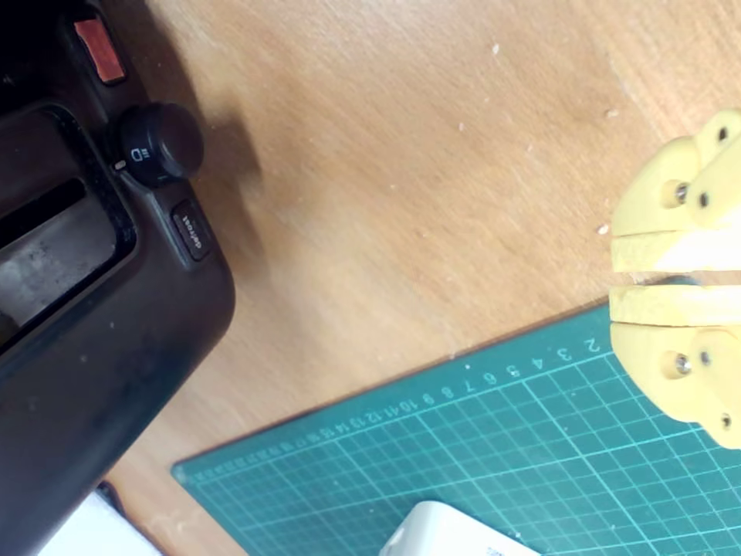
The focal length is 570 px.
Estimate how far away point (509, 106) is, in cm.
26.1
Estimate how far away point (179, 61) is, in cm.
32.0
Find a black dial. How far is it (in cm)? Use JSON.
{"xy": [157, 144], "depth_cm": 26.6}
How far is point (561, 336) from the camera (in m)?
0.305
